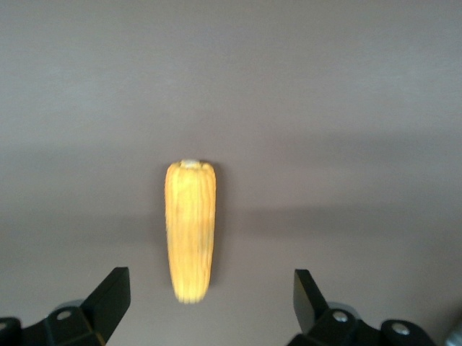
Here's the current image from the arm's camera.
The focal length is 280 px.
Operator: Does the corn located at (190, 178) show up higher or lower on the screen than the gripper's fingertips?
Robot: higher
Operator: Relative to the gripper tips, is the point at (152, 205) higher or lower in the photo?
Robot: higher
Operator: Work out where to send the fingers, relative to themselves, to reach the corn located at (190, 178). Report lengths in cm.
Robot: left 2.9; up 4.3; forward 11.0
